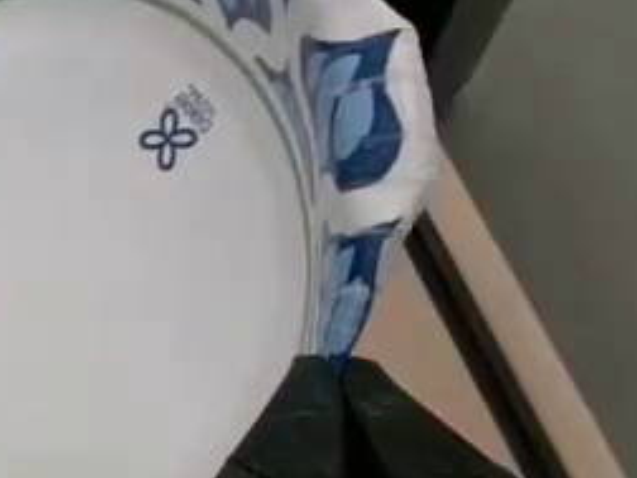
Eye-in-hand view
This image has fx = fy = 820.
| measured distance point [24, 72] to point [625, 216] (centimeters) | 113 |
| point [365, 375] camera distance (centimeters) | 10 |
| d(point [479, 345], point [532, 8]) (centimeters) | 114 |
| point [24, 72] vs point [564, 231] nearer camera | point [24, 72] |
